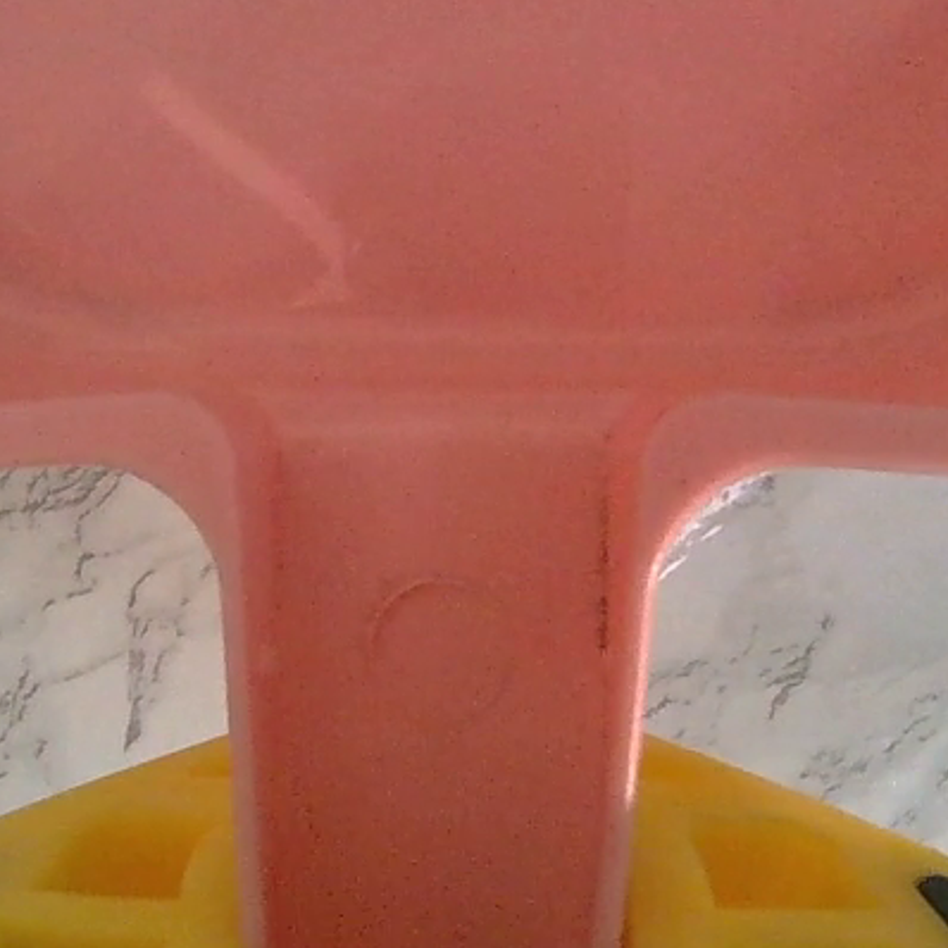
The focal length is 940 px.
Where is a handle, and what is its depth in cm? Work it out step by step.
Pixel: (434, 603)
Edges: (232, 728), (637, 728)
Span in pixels = 637 - 232 = 405 px
True span ≈ 2.5 cm
Distance = focal length × true span / span in pixels = 940 × 2.5 / 405 = 5.8 cm
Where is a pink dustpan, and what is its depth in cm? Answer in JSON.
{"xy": [441, 246], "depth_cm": 8.8}
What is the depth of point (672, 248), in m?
0.088
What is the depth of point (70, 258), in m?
0.088
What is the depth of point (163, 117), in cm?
8.6
